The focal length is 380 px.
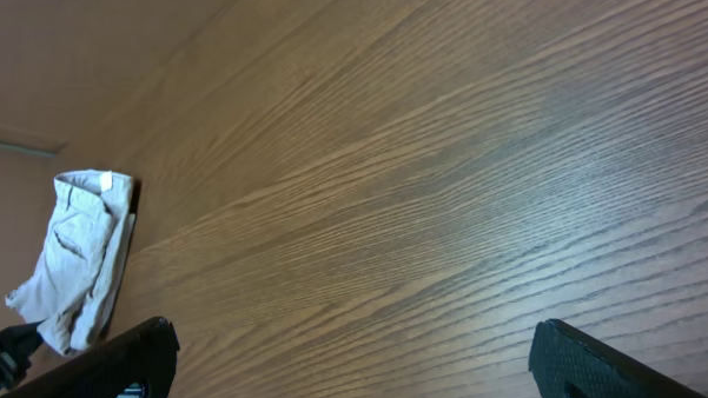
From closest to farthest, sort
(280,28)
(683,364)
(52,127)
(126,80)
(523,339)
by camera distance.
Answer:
1. (683,364)
2. (523,339)
3. (280,28)
4. (126,80)
5. (52,127)

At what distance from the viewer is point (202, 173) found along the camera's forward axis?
22.49 inches

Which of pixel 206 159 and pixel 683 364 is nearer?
pixel 683 364

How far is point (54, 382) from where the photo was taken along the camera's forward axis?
6.1 cm

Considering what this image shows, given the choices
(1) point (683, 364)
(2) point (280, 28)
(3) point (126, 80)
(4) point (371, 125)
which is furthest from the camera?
(3) point (126, 80)

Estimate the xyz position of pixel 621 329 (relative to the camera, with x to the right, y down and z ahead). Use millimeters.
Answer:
(178, 87, 252)

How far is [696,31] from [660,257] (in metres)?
0.163

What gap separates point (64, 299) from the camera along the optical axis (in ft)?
2.036

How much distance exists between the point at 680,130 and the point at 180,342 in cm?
56.9

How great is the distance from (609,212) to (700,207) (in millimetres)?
49

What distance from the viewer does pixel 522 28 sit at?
34.3 centimetres

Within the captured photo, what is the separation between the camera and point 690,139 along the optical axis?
256mm

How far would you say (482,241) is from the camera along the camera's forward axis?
31.7 centimetres

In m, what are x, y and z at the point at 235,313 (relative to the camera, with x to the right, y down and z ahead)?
(-0.143, 0.139, 0.460)

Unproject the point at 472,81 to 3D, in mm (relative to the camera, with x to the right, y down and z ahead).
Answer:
(112, -110, 358)

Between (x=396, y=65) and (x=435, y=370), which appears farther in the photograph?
(x=396, y=65)

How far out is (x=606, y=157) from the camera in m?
0.281

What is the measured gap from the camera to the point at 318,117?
0.461 meters

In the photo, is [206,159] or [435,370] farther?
[206,159]

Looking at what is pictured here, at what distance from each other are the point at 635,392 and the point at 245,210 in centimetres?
47.0

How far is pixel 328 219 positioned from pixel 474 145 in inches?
6.66

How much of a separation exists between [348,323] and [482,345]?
128mm

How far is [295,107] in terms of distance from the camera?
1.602 ft
